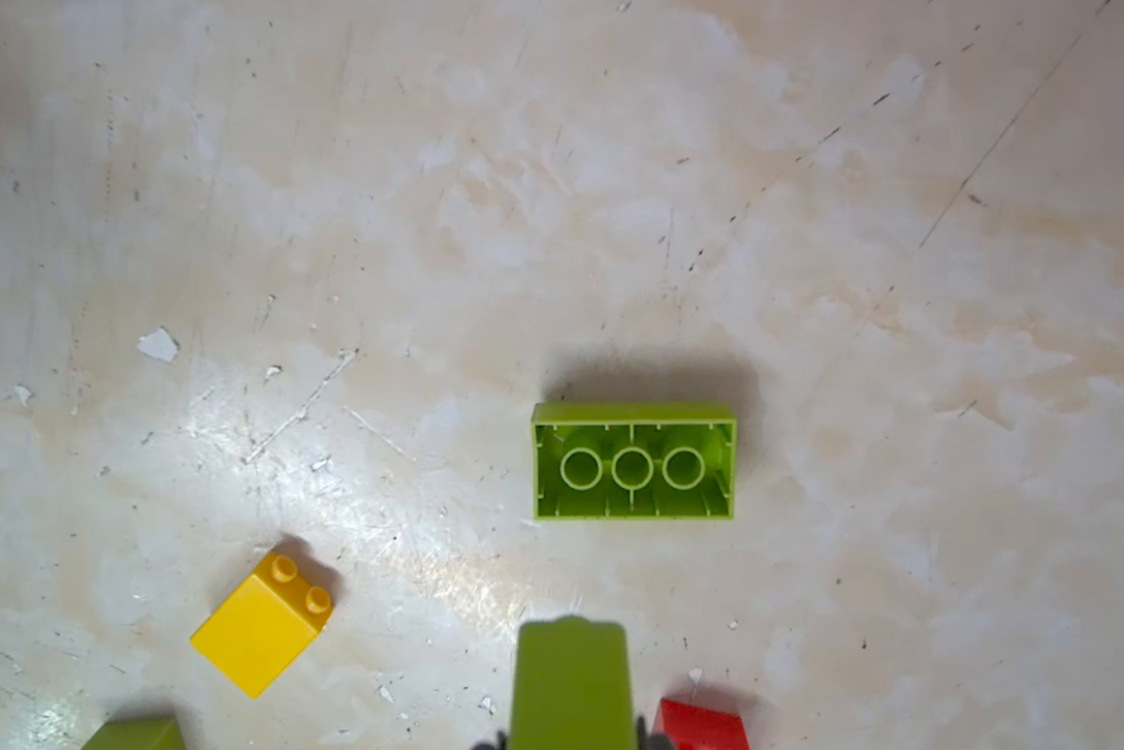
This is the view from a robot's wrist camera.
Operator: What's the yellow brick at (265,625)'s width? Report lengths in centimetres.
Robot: 3.1 centimeters.
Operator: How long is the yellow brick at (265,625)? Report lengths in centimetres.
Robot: 4.4 centimeters.
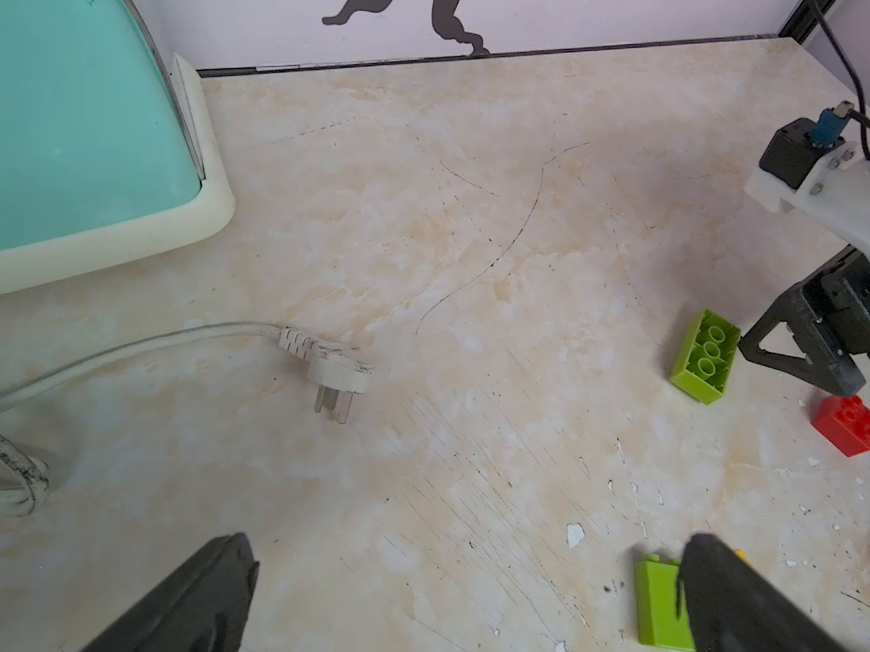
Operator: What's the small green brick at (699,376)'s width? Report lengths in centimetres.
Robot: 4.1 centimeters.
